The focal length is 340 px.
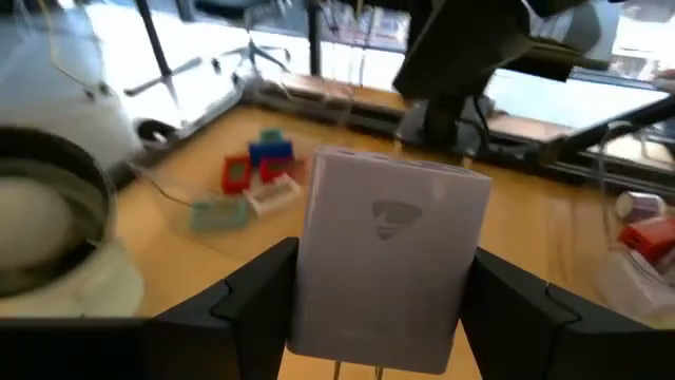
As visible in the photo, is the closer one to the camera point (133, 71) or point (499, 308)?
point (499, 308)

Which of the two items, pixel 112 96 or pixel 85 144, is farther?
pixel 112 96

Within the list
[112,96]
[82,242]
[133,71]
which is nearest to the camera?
[82,242]

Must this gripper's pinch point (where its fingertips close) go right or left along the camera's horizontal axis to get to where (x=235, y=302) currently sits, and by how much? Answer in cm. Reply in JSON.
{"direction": "left", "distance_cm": 3.0}

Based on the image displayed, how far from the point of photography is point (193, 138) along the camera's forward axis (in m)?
0.541

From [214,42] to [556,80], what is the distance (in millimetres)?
3197

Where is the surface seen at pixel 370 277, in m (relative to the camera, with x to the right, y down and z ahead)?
(0.008, 0.021, 0.087)

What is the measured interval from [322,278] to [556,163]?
50.8cm

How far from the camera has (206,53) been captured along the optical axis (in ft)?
9.899

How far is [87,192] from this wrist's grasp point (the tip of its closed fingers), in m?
0.234

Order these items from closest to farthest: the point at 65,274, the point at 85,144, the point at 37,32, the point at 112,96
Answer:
the point at 65,274
the point at 85,144
the point at 112,96
the point at 37,32

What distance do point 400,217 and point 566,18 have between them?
98.7cm

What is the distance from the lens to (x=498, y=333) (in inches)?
2.99

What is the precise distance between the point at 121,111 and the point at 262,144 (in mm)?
2344

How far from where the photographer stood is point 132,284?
0.340 metres

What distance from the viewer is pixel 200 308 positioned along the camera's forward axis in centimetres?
6.2

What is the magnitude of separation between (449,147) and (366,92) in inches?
9.29

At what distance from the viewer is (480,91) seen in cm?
47.0

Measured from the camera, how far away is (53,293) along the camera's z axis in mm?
198

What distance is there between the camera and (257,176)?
468 millimetres

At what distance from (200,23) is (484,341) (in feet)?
13.623

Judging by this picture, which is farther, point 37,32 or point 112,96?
point 37,32

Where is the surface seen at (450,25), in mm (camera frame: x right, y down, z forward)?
(66, -100, 202)

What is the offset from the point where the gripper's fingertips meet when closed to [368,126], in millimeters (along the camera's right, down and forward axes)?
(36, -130, 453)

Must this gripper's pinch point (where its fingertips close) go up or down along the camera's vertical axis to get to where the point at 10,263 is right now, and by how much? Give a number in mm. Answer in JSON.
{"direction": "down", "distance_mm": 23}

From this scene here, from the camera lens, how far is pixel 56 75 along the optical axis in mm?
2699

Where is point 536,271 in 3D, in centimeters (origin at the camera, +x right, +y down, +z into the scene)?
(21.4, 8.6, 37.0)
